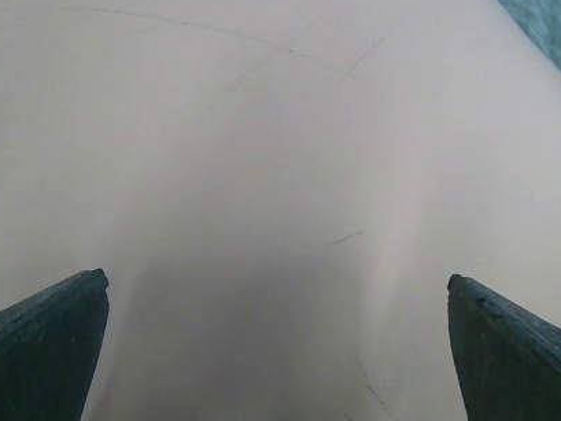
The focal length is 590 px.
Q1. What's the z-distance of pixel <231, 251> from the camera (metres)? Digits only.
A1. 0.201

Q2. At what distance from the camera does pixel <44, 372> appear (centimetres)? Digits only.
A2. 11.5

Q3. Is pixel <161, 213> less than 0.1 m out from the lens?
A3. No.

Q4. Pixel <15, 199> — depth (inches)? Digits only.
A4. 7.6

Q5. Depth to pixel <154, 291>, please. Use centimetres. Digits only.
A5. 19.4

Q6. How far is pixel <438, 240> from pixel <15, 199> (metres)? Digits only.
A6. 0.145

